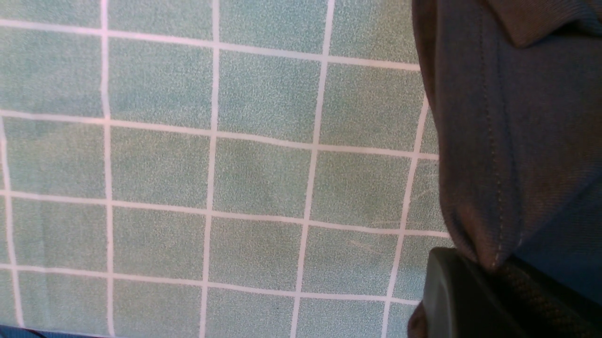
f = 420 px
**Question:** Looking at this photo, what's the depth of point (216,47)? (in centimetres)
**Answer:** Around 18.6 centimetres

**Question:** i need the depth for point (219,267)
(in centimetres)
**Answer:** Around 21.6 centimetres

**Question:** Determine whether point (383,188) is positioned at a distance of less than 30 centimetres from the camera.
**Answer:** Yes

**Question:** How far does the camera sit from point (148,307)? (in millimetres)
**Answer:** Around 224 millimetres

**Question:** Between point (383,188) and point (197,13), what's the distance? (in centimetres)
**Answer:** Around 11.6 centimetres

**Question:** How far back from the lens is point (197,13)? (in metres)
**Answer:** Around 0.182 metres

